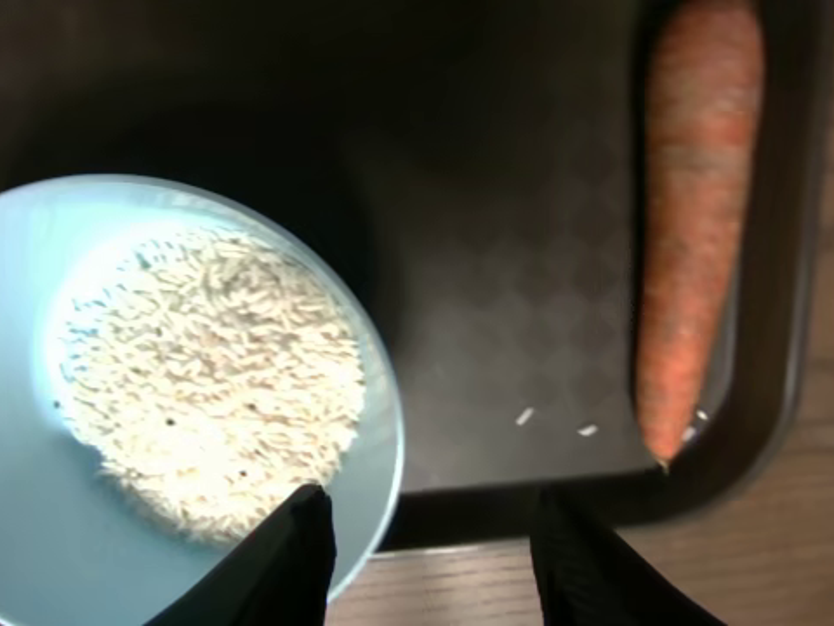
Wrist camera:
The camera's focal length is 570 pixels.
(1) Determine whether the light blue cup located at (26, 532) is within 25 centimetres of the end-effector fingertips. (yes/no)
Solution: Yes.
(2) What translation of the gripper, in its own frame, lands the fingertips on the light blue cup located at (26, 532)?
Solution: 10.5 centimetres left, 4.5 centimetres down, 3.6 centimetres forward.
